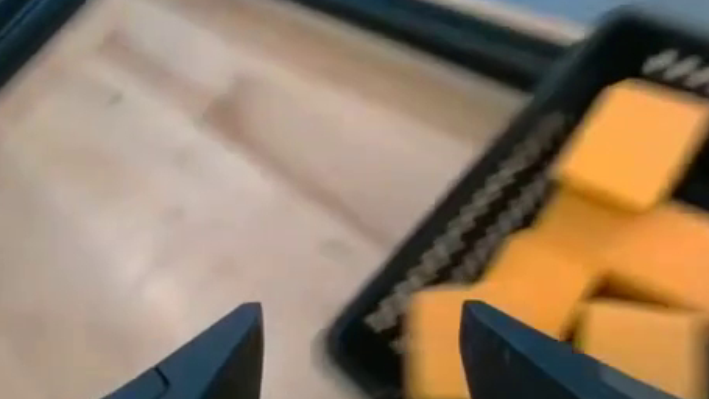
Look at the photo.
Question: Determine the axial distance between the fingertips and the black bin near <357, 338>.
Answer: 4.0 cm.

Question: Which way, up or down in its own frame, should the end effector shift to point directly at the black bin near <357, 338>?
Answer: Down.

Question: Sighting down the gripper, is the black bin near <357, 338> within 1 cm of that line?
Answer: No.

